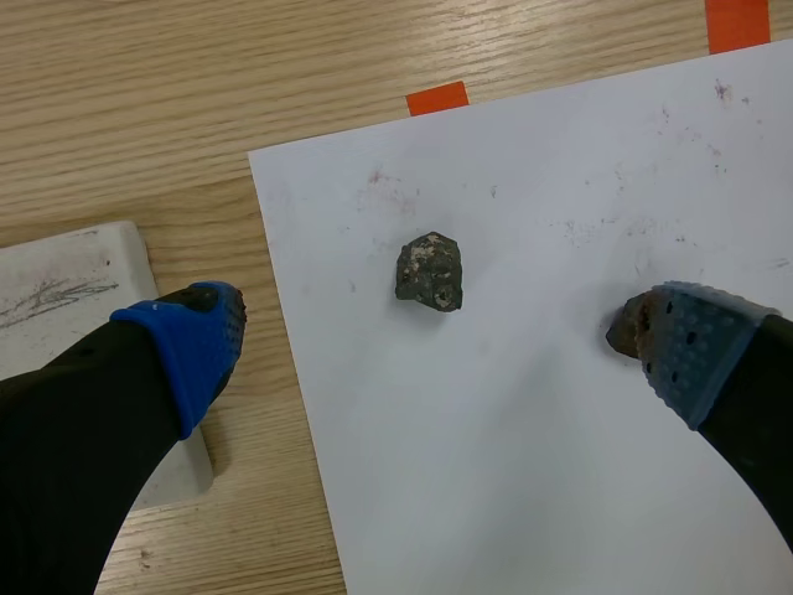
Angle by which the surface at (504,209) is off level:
0 deg
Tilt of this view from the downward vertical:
7 deg
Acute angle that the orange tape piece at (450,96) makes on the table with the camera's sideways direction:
14 deg
